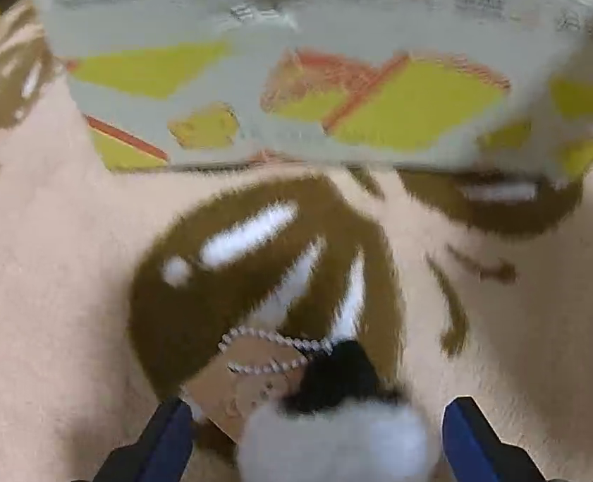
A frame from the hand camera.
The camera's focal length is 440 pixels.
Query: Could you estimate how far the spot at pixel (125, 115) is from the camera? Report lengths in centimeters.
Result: 15.2cm
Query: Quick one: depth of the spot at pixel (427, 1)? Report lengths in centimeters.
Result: 11.2cm
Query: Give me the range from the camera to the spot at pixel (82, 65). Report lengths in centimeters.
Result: 12.7cm
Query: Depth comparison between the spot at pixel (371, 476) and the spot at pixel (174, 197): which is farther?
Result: The spot at pixel (174, 197)
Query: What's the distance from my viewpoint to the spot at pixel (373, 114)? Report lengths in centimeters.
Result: 16.2cm
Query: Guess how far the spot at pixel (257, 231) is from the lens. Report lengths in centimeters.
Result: 17.8cm
